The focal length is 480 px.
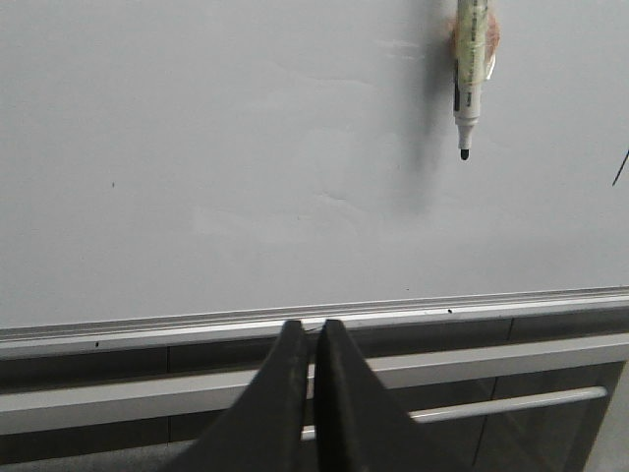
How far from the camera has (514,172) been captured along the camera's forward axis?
32.2 cm

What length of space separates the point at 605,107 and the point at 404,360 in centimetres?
22.2

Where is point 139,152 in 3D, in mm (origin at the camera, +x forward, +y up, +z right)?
(257, 33, -93)

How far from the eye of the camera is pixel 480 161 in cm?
31.2

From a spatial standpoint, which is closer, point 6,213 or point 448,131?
point 6,213

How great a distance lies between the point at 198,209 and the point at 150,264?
43mm

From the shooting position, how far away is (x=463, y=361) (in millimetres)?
374

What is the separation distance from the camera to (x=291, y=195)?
28.8 centimetres

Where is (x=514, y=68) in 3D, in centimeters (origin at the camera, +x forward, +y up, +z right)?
(29.3, 8.9, 12.0)

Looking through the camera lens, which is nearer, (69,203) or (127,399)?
(69,203)

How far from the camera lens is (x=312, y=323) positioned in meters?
0.32

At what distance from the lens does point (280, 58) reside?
0.26 metres

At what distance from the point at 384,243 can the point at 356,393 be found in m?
0.24

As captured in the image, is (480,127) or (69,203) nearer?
(69,203)

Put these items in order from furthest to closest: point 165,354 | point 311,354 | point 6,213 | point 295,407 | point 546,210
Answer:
point 546,210, point 165,354, point 6,213, point 311,354, point 295,407

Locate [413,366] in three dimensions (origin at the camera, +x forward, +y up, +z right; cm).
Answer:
(36.4, -11.2, 7.3)

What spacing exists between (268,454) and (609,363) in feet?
1.50

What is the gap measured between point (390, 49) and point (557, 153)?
141 millimetres

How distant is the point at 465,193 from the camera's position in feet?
1.05

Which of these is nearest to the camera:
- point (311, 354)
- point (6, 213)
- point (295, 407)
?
point (295, 407)

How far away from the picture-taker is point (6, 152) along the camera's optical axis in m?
0.24

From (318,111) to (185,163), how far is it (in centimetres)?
7.9

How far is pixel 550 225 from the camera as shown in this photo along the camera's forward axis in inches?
13.68
